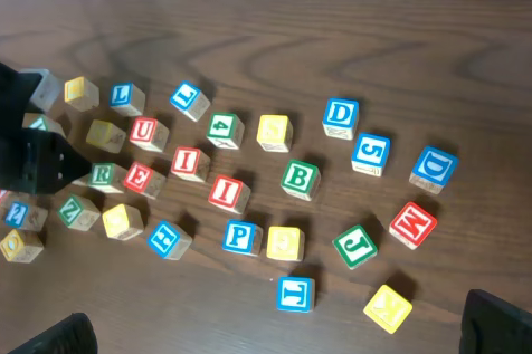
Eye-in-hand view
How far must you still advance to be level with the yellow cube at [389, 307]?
about 171 millimetres
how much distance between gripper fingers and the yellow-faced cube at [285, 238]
about 253 millimetres
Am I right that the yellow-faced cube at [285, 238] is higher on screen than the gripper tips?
yes
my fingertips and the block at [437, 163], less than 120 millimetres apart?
no
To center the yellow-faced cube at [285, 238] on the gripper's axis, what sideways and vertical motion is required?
right: 17 millimetres, down: 107 millimetres
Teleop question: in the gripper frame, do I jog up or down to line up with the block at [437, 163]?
down
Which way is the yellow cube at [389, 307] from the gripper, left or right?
right
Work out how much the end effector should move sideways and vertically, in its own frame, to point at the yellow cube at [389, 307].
right: 104 millimetres, down: 141 millimetres
